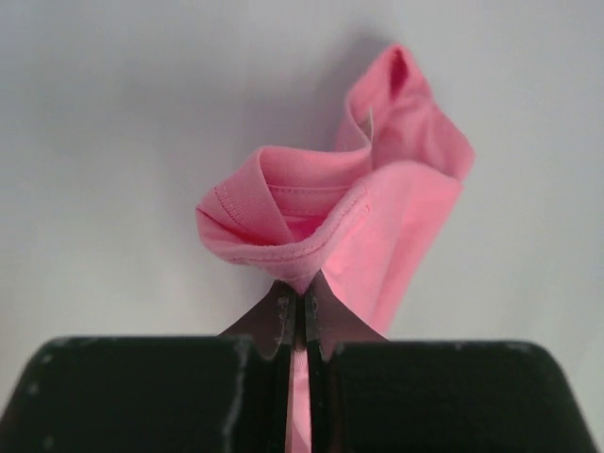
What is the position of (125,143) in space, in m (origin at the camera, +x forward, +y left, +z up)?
(0.190, 0.092, 0.043)

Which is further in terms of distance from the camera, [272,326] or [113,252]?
[113,252]

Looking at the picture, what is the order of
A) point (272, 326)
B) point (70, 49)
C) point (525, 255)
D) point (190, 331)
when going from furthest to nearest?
point (525, 255) → point (190, 331) → point (70, 49) → point (272, 326)

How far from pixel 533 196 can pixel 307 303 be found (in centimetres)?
32.7

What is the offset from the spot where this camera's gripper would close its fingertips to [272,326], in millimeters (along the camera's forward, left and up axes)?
(-63, 6, -5)

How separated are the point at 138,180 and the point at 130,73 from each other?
0.175ft

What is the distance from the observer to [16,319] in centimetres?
19.2

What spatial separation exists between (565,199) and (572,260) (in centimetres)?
8.2

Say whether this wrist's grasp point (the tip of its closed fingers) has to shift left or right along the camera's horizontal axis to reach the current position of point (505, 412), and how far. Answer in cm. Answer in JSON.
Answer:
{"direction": "right", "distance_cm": 1.9}

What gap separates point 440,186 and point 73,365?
26.6 cm

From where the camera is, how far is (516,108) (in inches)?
11.91

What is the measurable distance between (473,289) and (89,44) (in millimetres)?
343

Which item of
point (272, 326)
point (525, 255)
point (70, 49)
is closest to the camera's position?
point (272, 326)

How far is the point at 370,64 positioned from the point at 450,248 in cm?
17.0

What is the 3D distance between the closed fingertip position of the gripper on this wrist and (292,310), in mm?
52

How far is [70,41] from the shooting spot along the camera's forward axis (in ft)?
0.556

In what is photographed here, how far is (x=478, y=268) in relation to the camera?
34.1cm

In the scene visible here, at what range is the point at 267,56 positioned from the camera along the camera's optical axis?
204mm

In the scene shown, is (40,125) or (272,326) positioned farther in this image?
(40,125)

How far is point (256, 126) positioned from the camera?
216mm

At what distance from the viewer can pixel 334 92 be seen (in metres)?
0.229

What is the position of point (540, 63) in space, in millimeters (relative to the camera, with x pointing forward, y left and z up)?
(300, -192, 133)

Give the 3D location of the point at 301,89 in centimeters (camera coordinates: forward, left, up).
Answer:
(21.8, 0.2, 8.1)

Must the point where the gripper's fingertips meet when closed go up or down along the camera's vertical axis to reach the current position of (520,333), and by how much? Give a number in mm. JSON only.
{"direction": "down", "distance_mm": 98}

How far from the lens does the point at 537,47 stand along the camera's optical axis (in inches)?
11.62

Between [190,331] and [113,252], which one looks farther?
[190,331]

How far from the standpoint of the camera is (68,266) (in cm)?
19.5
